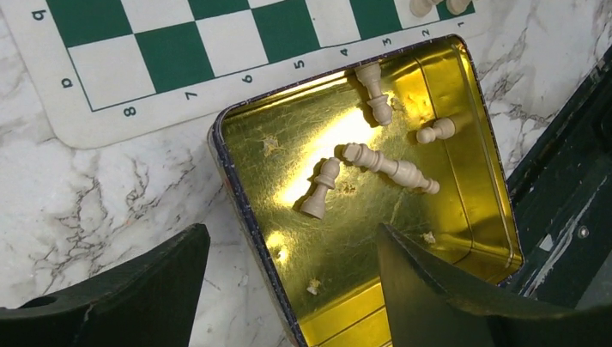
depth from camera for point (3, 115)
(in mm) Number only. 200
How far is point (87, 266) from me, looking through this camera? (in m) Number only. 0.214
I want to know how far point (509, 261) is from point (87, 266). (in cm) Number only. 27.8
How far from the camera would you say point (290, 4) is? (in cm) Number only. 25.3
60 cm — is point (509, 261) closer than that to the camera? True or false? true
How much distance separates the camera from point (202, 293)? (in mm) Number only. 236
